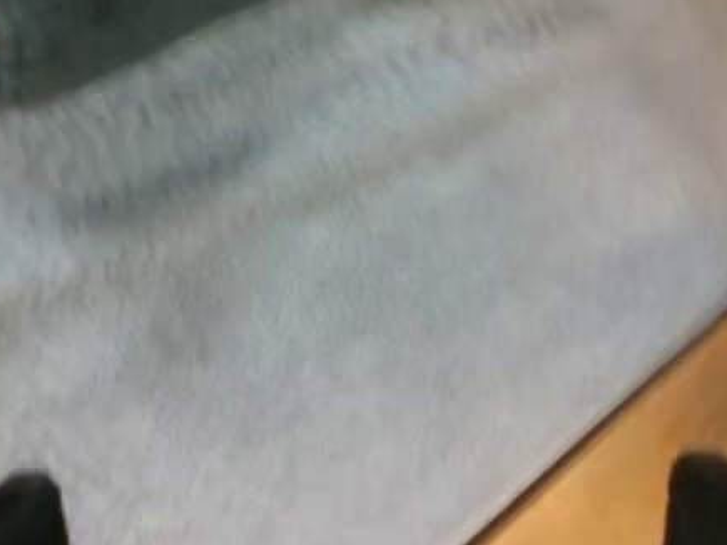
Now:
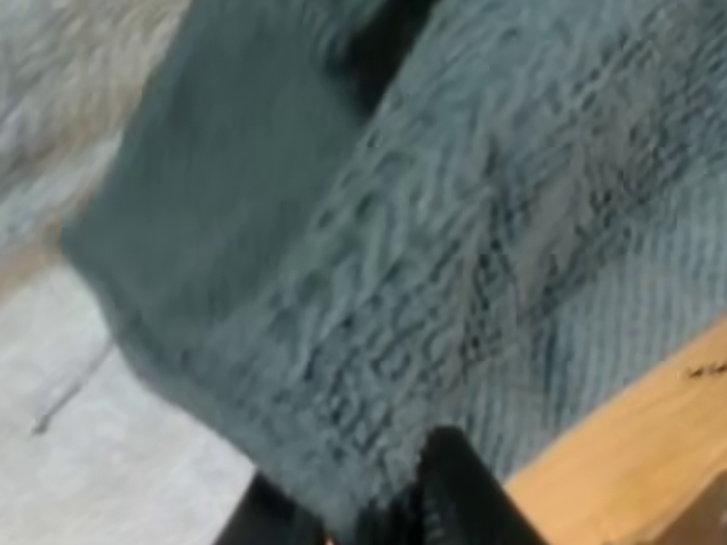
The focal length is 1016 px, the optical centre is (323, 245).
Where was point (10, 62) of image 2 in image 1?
out of view
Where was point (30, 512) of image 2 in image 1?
out of view
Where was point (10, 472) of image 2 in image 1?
out of view
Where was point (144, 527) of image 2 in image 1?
out of view
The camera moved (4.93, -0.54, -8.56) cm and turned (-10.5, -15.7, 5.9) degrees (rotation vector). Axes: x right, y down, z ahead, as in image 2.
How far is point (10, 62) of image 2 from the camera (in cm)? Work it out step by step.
In image 1: out of view, so can't triangulate
Depth: about 33.1 cm
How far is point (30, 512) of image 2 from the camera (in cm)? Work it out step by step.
In image 1: out of view, so can't triangulate
Depth: about 33.9 cm
